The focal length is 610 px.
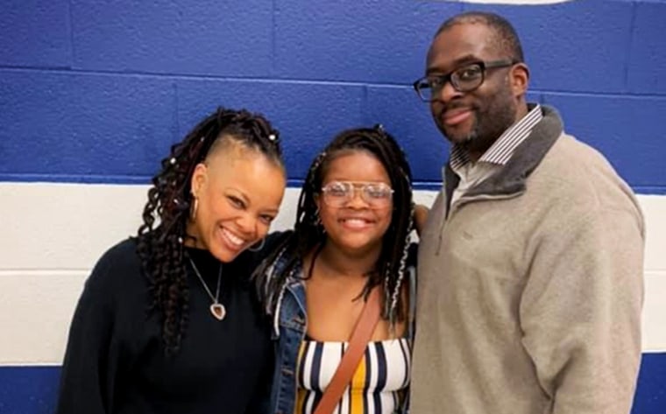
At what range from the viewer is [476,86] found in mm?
1285

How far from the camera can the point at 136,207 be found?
167 cm

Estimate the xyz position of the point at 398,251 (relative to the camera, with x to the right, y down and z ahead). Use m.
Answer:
(0.17, 0.11, 1.54)

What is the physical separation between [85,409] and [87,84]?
84 cm

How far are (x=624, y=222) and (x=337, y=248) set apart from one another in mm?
684

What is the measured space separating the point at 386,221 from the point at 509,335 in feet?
1.30

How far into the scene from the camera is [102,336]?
4.01 ft

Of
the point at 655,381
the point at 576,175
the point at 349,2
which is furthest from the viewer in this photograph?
the point at 655,381

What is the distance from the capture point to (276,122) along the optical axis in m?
1.71

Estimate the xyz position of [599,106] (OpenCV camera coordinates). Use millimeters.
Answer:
(814, -307, 1849)

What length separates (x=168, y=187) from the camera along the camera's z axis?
1326 millimetres

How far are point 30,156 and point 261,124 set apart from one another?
0.68 metres

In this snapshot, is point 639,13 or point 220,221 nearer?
point 220,221

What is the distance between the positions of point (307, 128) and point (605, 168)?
81 cm

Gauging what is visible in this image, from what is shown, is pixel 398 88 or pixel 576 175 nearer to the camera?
pixel 576 175

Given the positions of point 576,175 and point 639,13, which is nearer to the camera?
point 576,175

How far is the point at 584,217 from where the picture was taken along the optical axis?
1.13m

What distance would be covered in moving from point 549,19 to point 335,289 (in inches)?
39.9

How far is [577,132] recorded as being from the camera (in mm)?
1849

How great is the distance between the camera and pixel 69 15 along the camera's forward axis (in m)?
1.57

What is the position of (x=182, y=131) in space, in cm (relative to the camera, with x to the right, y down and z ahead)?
(-41, -21, 166)

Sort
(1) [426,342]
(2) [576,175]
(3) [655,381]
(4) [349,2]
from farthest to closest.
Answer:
(3) [655,381], (4) [349,2], (1) [426,342], (2) [576,175]

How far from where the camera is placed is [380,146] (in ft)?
4.93
